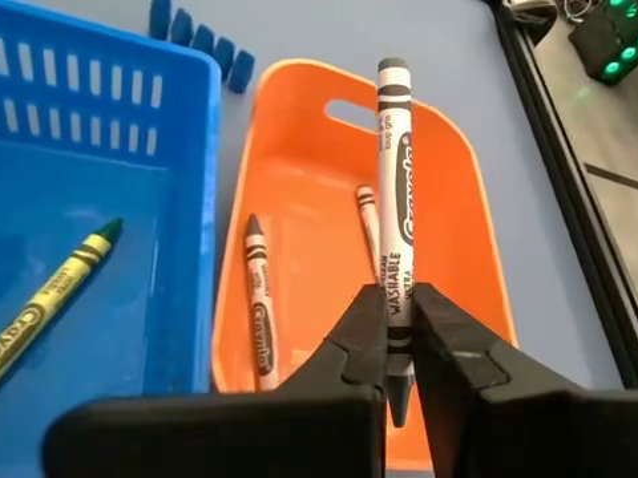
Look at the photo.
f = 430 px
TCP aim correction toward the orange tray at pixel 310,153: left by 33 millimeters, up by 19 millimeters
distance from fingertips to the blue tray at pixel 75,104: 147 millimeters
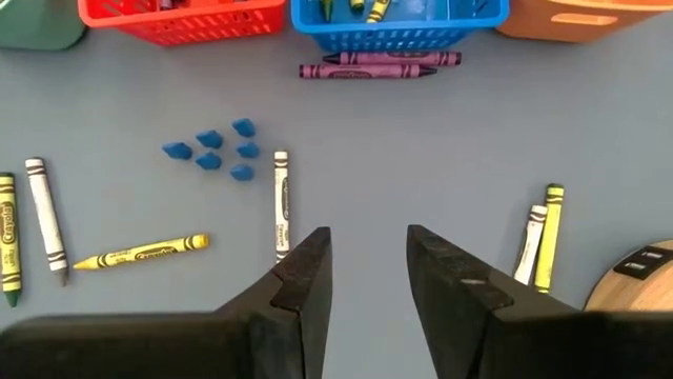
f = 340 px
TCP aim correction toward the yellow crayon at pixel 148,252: left by 135 millimeters, down by 62 millimeters
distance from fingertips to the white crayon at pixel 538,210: 163 millimeters
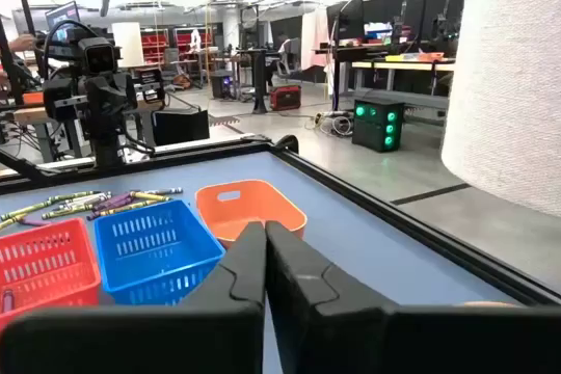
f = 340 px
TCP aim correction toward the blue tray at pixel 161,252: left by 99 millimeters, down by 171 millimeters
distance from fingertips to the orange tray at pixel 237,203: 373 millimeters
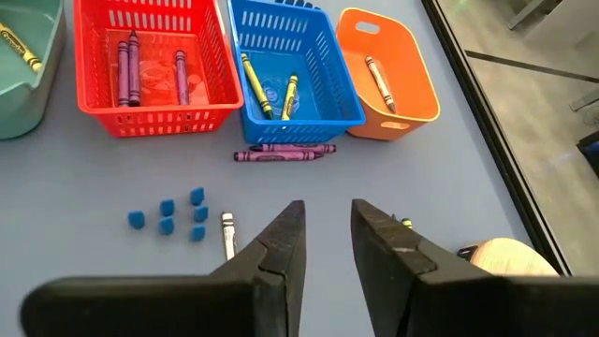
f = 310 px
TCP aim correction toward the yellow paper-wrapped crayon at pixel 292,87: left by 19 millimeters, up by 21 millimeters
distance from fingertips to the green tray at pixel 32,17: 333 millimeters
